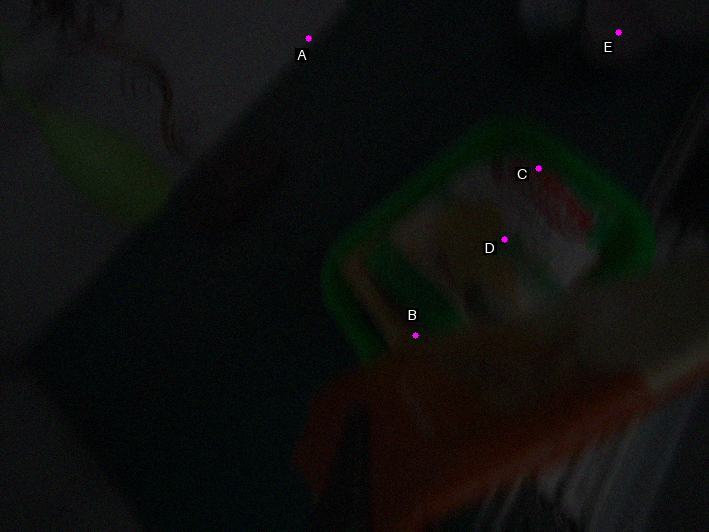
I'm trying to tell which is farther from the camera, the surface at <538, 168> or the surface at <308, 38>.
The surface at <308, 38>, by depth.
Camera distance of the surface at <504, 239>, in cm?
The surface at <504, 239> sits about 34.3 cm away.
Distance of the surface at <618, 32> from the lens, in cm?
Maybe 49.7 cm.
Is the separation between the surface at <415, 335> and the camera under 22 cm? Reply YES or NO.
NO
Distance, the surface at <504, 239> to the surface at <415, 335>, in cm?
Estimated: 15.0 cm.
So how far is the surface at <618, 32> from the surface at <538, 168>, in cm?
Roughly 38.2 cm.
